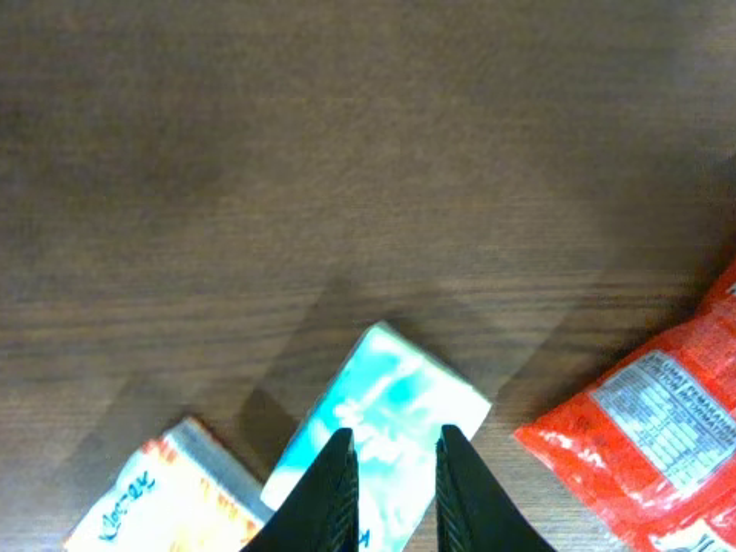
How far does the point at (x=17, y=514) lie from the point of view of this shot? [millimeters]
202 mm
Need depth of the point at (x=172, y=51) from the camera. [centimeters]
21.3 cm
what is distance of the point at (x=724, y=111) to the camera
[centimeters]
20.6 cm
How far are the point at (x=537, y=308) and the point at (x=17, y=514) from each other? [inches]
8.7 in
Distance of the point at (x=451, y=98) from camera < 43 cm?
yes
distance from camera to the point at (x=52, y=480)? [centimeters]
20.3 cm
